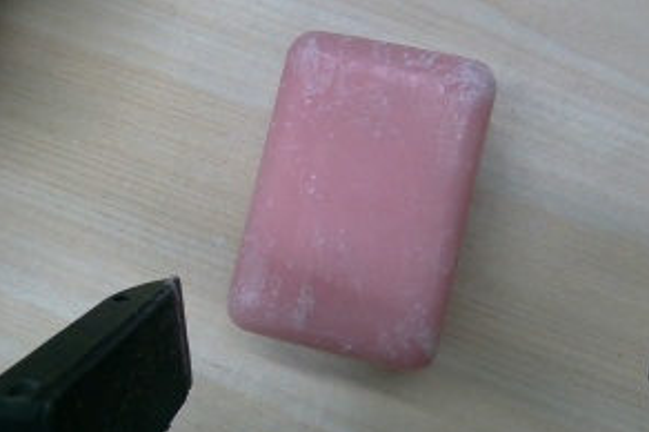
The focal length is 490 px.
Based on the photo, the length of the pink soap bar at (376, 136) is estimated at 74 millimetres.
The breadth of the pink soap bar at (376, 136) is about 51 millimetres.
